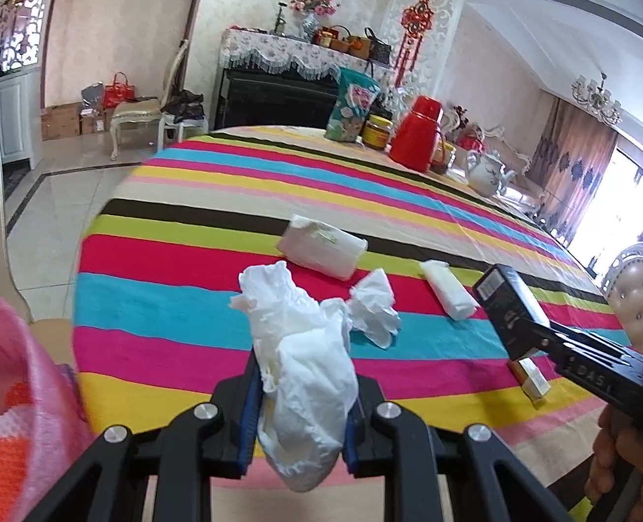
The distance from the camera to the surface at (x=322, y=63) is 218.3 centimeters.
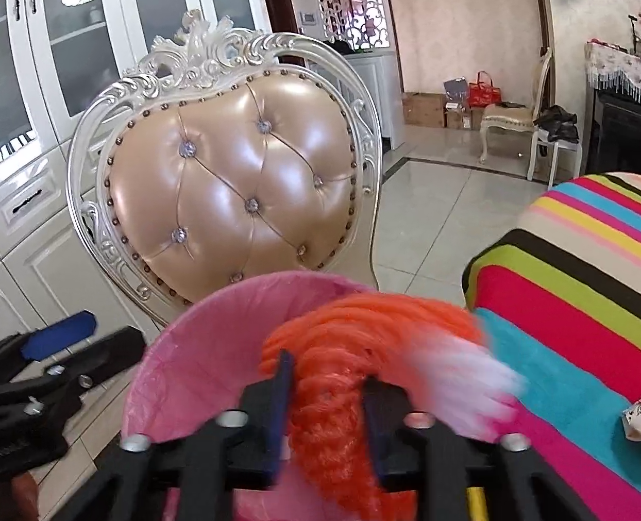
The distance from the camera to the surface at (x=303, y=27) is 257.7 centimeters.
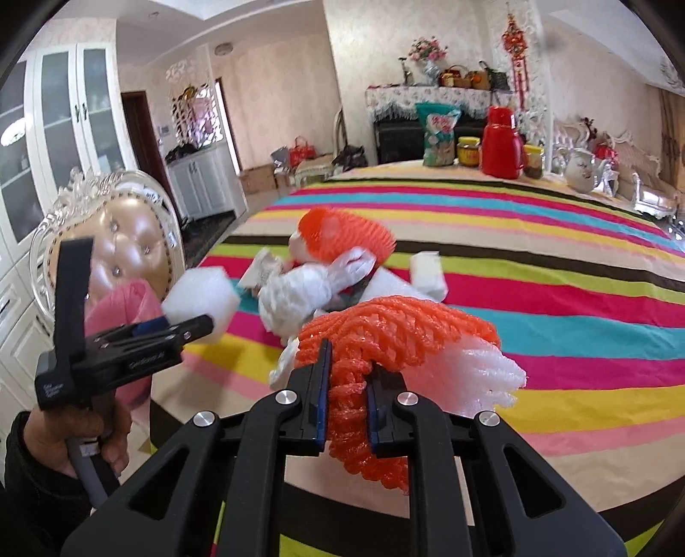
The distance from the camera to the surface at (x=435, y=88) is 186.5 centimeters.
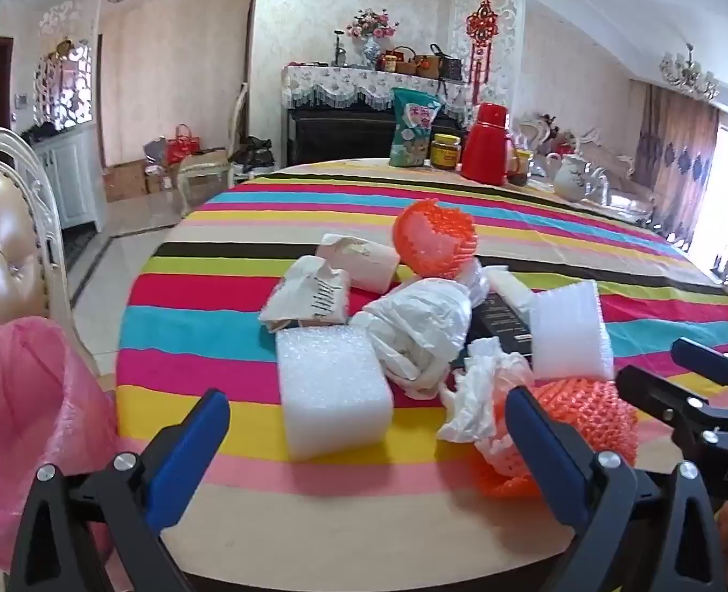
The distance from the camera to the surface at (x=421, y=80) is 228.9 centimeters.
